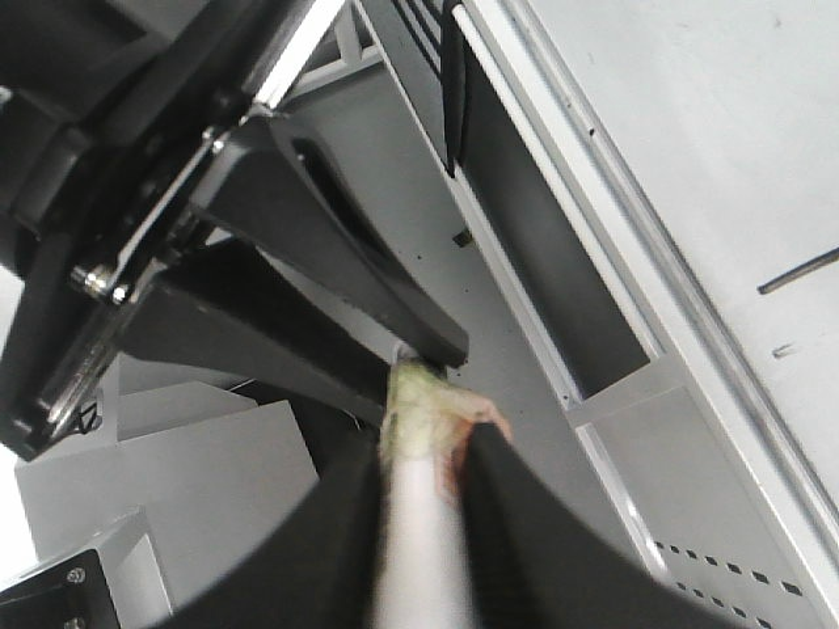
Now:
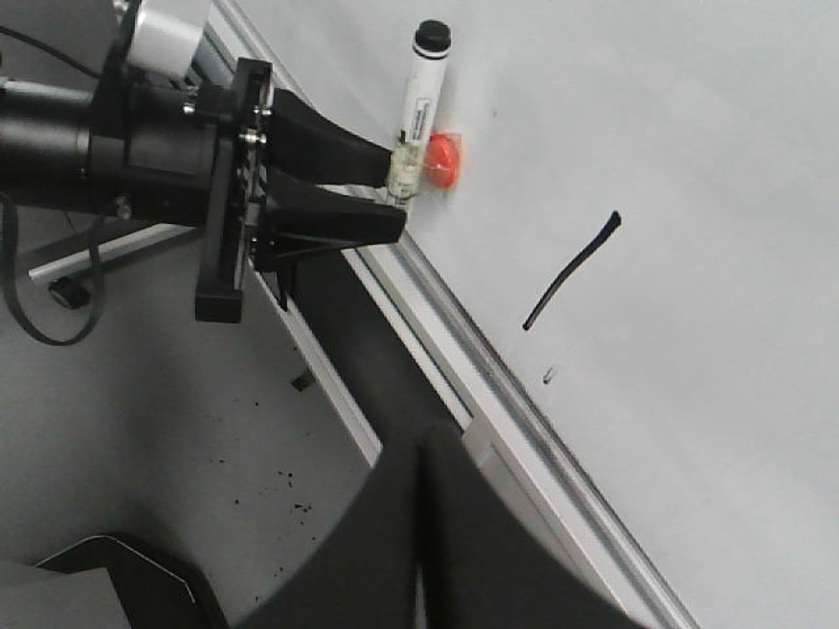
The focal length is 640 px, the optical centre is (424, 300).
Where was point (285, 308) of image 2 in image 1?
[451, 175]
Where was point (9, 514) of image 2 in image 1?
hidden
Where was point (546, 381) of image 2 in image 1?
[776, 355]
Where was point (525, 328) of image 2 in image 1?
[760, 291]
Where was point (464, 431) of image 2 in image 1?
[650, 361]
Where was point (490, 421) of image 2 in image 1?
[688, 367]
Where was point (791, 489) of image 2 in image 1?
out of view
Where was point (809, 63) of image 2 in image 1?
out of view
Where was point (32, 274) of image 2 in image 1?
hidden
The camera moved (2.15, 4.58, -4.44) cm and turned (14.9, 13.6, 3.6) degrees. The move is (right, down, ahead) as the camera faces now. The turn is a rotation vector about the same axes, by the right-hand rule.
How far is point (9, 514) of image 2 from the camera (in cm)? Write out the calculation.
Same point in image 1: hidden, so can't triangulate
Depth ≈ 103.1 cm
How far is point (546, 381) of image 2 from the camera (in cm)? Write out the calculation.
Same point in image 1: (776, 355)
Lens distortion: small
Without the rotation = (776, 355) rotated by (-14.9, -13.6, -3.6) degrees = (617, 500)
Shift in y = 500 - 381 = 119 px
Pixels from centre = 500 - 300 = 200 px
Depth = (focal length · move down - pixels from centre · move ahead) / shift = (640 · 4.58 - 200 · (-4.44)) / 119 = (2931.2 - (-888)) / 119 = 3819.2 / 119 = 32.1 cm
